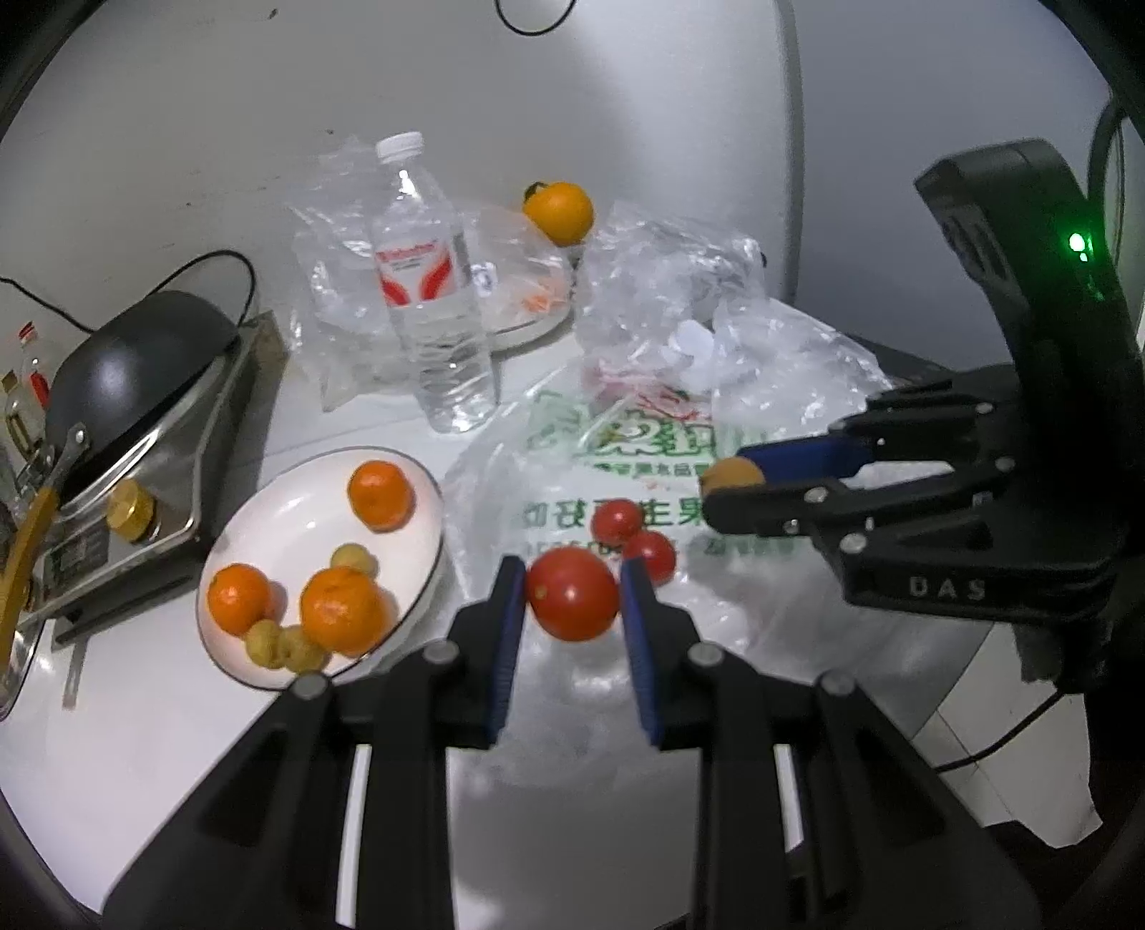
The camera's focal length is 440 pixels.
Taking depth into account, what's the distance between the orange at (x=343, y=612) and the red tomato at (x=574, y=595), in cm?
12.3 cm

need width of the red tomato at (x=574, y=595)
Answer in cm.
2.3 cm

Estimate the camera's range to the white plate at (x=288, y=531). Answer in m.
0.256 m

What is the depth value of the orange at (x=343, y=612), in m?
0.170 m

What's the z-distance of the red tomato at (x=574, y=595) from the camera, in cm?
11.0 cm

